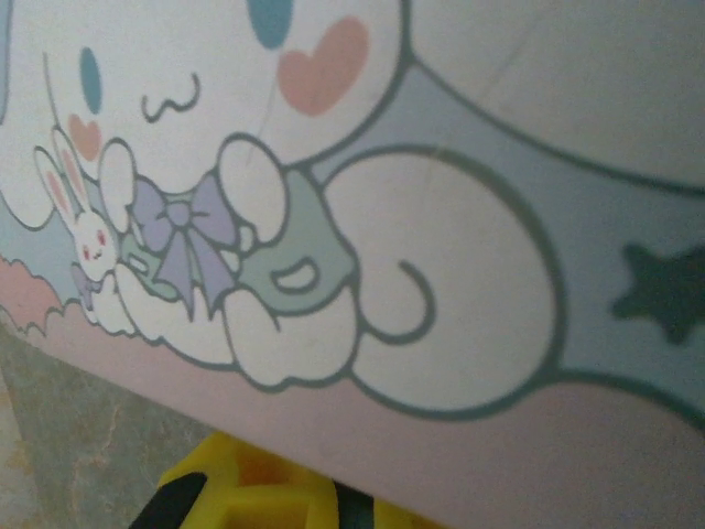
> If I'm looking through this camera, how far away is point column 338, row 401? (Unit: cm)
4.7 cm
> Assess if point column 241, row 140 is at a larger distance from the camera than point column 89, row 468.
nope
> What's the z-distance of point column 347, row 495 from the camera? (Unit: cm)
5.9 cm
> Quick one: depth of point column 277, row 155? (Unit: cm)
4.4 cm
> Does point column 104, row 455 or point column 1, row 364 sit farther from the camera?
point column 1, row 364
